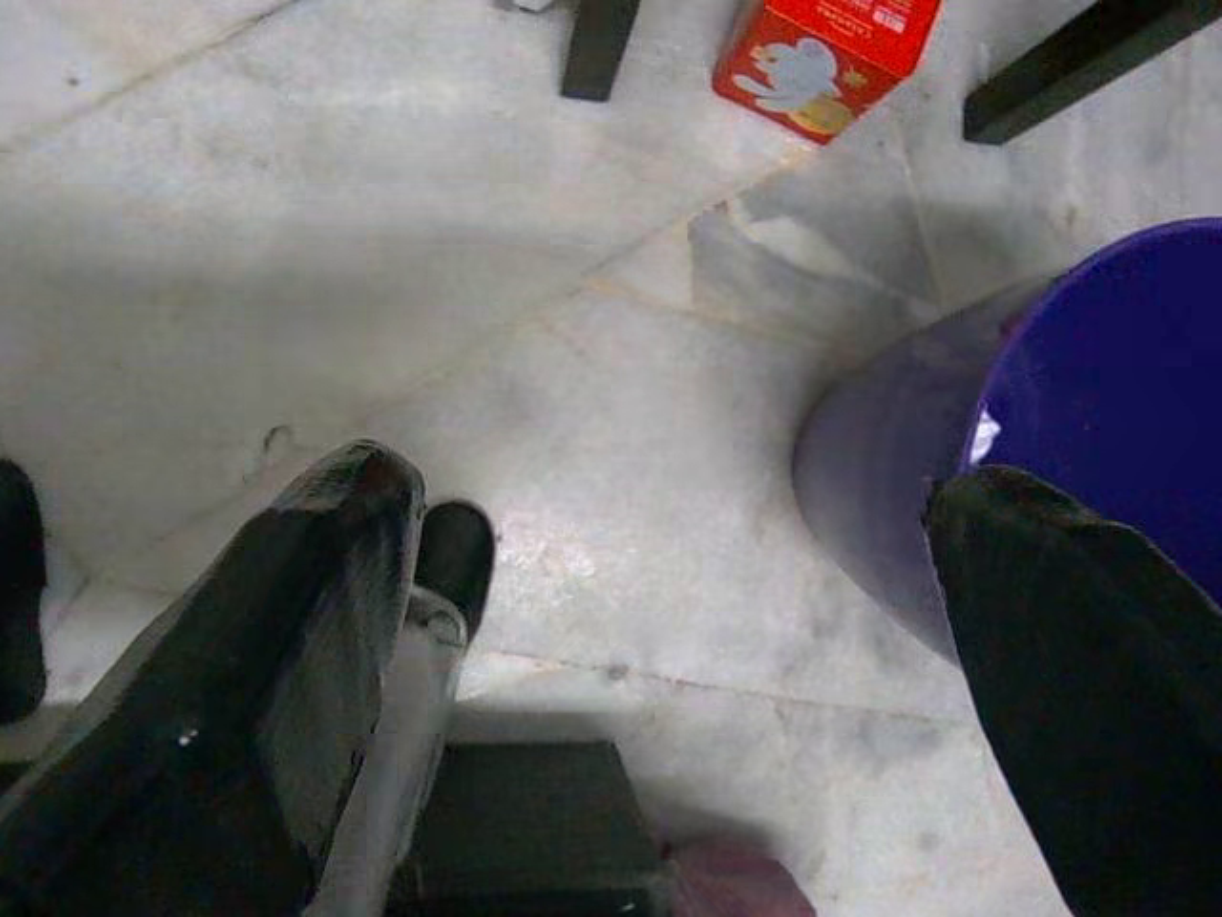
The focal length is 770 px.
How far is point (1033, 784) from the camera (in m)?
0.080
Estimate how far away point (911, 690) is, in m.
0.662
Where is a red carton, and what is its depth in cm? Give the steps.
Location: (808, 65)
Endpoints: (716, 71), (911, 71)
Apparent size = 911 - 716 = 195 px
Actual size ~ 14.0 cm
Depth = focal length * actual size / apparent size = 770 * 14.0 / 195 = 55.3 cm
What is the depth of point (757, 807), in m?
0.653
